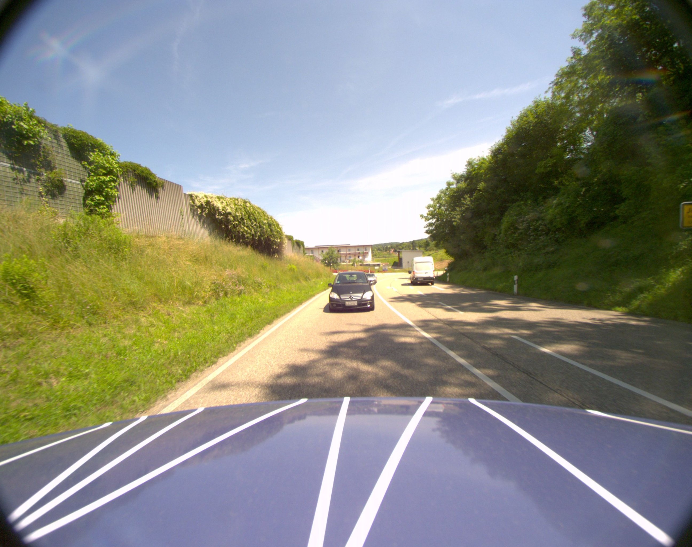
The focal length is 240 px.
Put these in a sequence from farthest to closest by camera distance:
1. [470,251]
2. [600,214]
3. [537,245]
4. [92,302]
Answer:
[470,251], [537,245], [600,214], [92,302]

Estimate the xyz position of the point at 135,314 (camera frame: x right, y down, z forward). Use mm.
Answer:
(-5363, 976, 6153)

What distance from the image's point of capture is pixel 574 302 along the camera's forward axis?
9962 mm

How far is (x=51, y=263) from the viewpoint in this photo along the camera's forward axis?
19.6 feet

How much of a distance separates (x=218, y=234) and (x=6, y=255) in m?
13.6

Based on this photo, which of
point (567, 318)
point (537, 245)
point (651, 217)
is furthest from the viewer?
point (537, 245)

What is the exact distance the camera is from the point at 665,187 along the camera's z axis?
8.87 m

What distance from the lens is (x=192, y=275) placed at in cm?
873

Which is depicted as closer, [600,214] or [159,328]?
[159,328]

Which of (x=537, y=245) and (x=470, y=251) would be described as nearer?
(x=537, y=245)

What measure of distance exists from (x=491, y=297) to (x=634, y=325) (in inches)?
256

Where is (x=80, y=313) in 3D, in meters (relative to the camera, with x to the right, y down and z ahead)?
(-5.35, 0.74, 4.87)

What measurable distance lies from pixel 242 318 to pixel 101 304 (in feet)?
12.3

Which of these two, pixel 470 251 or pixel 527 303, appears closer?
pixel 527 303

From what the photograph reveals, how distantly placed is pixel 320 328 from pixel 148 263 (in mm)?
6855

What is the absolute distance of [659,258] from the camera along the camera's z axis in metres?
8.24

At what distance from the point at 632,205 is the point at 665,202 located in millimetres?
980

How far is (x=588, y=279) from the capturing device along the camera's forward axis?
1021 cm

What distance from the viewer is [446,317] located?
8.15m

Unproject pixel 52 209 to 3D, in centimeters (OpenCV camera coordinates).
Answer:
(-1075, -243, 885)

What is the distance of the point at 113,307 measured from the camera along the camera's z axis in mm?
5664

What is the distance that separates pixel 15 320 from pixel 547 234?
23.2m

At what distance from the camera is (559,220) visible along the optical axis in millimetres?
14668
